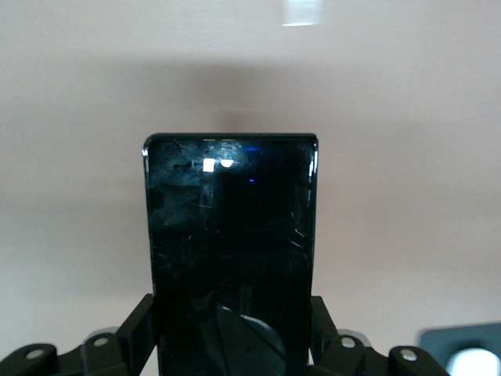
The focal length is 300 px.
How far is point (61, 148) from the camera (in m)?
0.261
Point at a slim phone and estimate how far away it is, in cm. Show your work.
Pixel: (230, 197)
Endpoints: (151, 254), (312, 254)
Span in the image = 312 - 151 = 161 px
Actual span ≈ 6.8 cm
Depth = focal length × actual span / span in the image = 300 × 6.8 / 161 = 12.7 cm
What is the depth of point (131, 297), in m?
0.344
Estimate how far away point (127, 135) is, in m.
0.259
